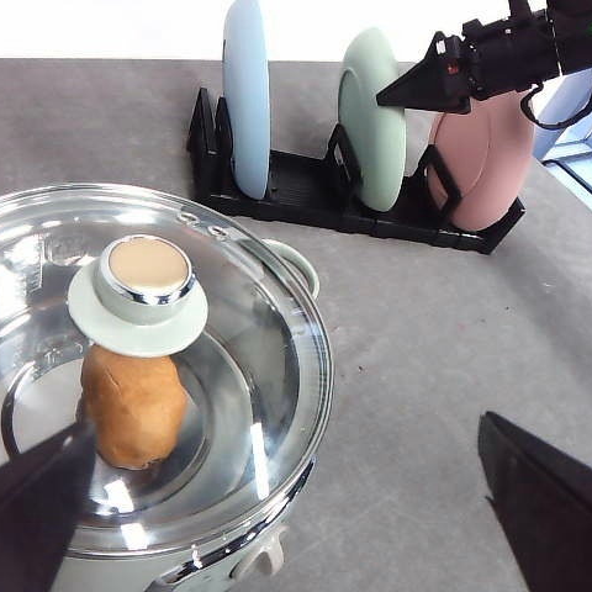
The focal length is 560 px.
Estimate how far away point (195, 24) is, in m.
0.807
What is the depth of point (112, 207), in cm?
38.5
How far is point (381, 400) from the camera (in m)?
0.532
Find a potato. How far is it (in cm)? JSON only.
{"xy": [136, 395], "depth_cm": 33.6}
